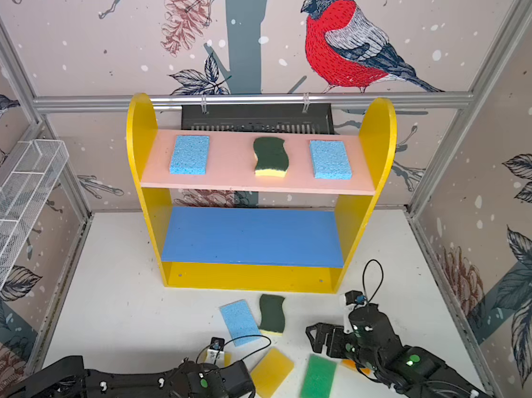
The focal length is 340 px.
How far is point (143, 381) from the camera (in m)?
0.523
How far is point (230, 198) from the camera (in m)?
1.250
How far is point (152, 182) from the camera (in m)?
0.724
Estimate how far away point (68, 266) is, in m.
1.145
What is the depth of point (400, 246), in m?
1.136
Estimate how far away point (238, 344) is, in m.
0.910
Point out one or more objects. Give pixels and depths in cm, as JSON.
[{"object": "yellow shelf unit", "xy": [271, 247], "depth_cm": 96.1}]
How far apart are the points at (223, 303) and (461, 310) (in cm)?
70.9
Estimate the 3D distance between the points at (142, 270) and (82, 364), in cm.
61.3
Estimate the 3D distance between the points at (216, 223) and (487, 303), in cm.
76.1
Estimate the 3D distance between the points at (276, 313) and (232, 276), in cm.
17.7
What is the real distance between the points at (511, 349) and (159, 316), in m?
0.893
